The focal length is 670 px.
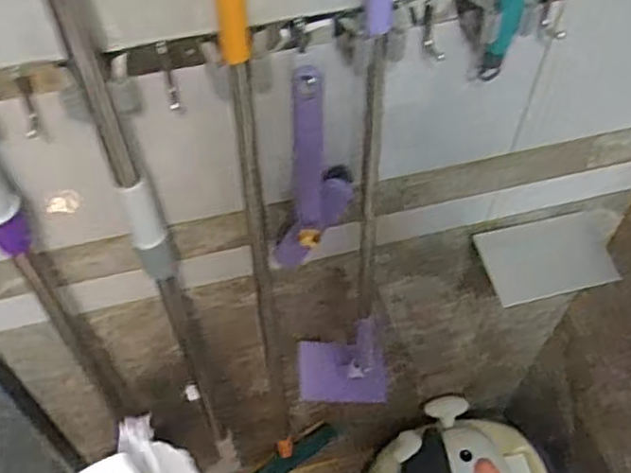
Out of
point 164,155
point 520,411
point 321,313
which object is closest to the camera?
point 164,155

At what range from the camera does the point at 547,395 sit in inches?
49.63

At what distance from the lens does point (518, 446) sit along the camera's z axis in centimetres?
122.5

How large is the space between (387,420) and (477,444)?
0.567 ft

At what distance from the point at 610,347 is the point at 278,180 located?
662 mm

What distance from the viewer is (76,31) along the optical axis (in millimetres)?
447

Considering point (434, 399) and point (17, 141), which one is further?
point (434, 399)

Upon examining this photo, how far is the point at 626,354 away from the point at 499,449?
325 millimetres

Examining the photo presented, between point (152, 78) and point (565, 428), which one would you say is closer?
point (152, 78)

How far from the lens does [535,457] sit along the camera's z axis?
1.21 metres

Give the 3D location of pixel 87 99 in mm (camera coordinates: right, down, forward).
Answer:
(-166, -99, 482)

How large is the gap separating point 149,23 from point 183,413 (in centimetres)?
74.7

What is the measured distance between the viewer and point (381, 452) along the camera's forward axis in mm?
1297

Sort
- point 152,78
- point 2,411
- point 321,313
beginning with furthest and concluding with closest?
point 321,313 → point 2,411 → point 152,78

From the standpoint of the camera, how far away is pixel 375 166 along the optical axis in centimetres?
62.8

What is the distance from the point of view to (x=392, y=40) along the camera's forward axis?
0.52 m

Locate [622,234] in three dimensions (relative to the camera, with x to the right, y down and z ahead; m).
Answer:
(0.423, -0.003, 0.933)

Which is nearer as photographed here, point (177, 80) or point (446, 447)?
point (177, 80)

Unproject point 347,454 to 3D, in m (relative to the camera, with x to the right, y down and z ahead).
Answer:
(0.064, 0.433, 1.333)

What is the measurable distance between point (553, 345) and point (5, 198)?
96.6 cm

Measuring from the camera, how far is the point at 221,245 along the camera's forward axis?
713 millimetres

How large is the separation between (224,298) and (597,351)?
24.74 inches

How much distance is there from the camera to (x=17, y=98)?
504mm
